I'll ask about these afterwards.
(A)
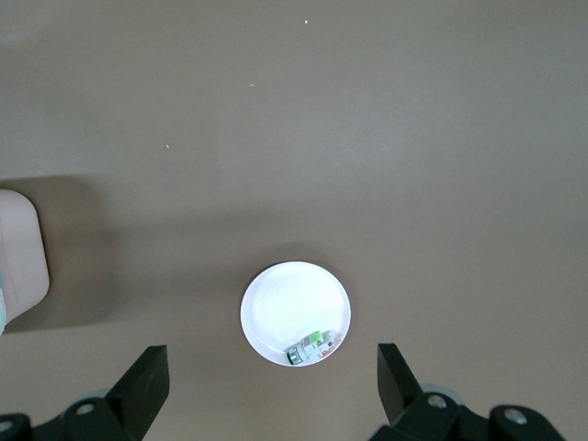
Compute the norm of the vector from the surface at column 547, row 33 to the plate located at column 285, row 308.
61.0 centimetres
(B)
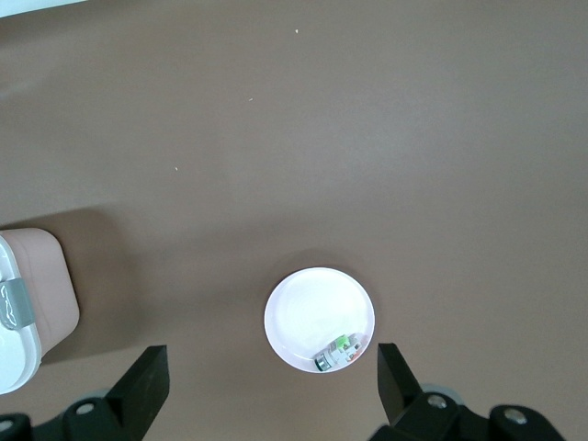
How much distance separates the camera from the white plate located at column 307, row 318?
60.6 centimetres
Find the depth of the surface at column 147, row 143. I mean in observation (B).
58.8 centimetres
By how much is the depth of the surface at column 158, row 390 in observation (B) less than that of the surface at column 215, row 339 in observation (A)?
47.9 centimetres
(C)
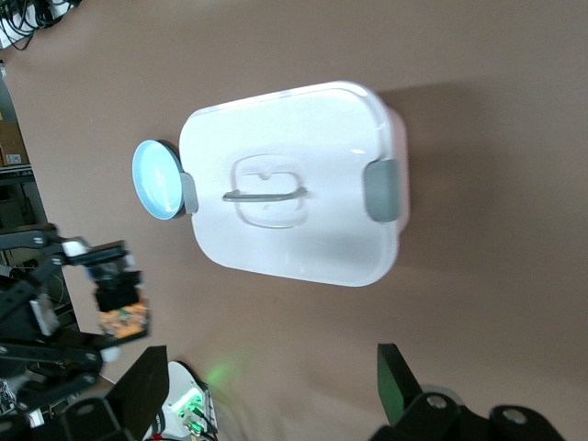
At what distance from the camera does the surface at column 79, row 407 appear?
10.3 centimetres
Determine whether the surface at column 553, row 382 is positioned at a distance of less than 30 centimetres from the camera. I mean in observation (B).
no
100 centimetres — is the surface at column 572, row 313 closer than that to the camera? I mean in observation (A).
yes
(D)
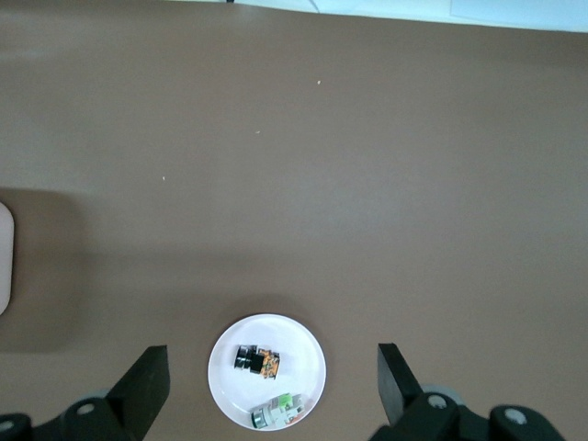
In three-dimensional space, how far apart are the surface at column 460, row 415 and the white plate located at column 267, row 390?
52.3 centimetres
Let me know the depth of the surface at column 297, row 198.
57.4 centimetres
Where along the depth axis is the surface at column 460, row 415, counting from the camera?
9.9 centimetres
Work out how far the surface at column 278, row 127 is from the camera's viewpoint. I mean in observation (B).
57.9 centimetres
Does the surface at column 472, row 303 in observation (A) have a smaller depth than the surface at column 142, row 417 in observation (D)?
no
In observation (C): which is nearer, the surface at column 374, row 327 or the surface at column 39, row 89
the surface at column 374, row 327
